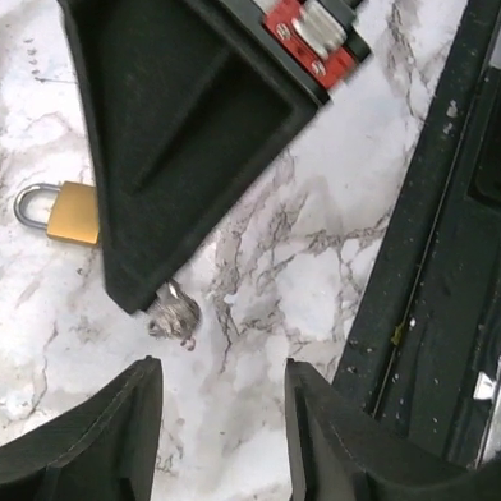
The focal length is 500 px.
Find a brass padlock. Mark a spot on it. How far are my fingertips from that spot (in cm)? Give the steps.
Where the fingertips would meet: at (223, 374), depth: about 14.9 cm
Brass padlock: at (72, 221), depth: about 29.1 cm
Forward = object depth - fingertip depth = 29.1 - 14.9 = 14.2 cm
Right of the fingertips: about -9.4 cm
Down from the fingertips: about -7.0 cm
Straight-line distance = sqrt(forward^2 + right^2 + down^2) = sqrt(14.2^2 + (-9.4)^2 + (-7.0)^2) = 18.4 cm
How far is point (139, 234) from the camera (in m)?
0.140
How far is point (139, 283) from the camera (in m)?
0.146
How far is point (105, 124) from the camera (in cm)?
13.1
